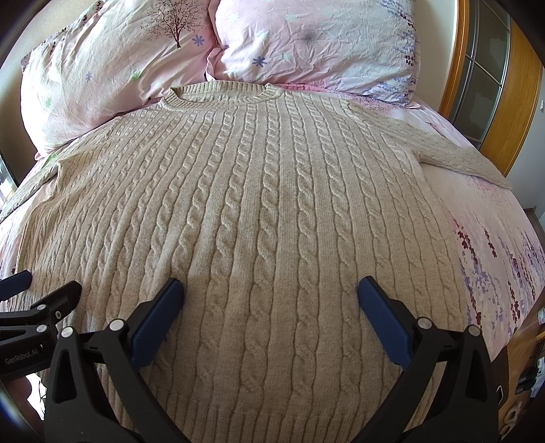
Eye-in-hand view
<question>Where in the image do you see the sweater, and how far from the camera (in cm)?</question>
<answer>[273, 211], 14.8cm</answer>
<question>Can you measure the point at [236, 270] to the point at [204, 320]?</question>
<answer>3.5cm</answer>
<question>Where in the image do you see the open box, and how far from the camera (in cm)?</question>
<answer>can't see any open box</answer>
